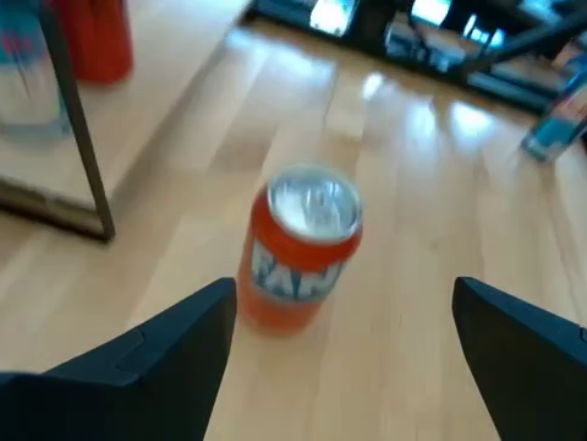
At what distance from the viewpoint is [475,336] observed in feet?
0.298

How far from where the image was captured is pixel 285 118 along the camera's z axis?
17.52 inches

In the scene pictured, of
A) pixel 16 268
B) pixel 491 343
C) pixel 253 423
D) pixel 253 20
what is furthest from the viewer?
pixel 253 20

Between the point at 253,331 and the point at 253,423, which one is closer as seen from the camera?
the point at 253,423

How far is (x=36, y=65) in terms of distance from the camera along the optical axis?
9.84 inches

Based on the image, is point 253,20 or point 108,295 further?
point 253,20

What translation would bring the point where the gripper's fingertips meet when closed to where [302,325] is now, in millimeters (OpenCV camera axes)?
(-7, 55, 173)

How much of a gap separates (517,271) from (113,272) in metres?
0.367

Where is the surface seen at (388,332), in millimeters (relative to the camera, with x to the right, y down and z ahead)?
(76, 90, 313)

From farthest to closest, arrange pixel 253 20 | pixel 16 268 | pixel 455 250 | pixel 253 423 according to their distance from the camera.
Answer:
pixel 253 20 > pixel 455 250 > pixel 16 268 > pixel 253 423

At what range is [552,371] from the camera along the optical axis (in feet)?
0.217

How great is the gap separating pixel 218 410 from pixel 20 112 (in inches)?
9.32

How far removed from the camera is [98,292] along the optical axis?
283 millimetres

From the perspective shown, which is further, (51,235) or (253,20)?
(253,20)

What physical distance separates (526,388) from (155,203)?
31.4 centimetres

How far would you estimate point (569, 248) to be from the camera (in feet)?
1.387

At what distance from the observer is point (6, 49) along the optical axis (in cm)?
23.3

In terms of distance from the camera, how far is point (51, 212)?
0.299m

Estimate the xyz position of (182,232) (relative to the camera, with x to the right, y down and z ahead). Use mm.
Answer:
(-91, 10, 328)

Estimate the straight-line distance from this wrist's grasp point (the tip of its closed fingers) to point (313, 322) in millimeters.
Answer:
204

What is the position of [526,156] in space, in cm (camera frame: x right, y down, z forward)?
(30.7, -8.5, 51.1)

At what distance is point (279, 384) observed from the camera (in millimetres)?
272

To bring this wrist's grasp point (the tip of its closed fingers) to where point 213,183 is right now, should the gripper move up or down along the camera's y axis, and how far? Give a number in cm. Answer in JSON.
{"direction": "up", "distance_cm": 5.4}

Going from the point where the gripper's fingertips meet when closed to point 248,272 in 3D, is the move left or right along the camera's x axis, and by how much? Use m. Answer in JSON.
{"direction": "left", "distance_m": 0.041}

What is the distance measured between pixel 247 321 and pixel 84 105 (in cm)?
21.8

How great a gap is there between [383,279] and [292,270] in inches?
6.08

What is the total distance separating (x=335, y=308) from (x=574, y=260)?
0.285 m
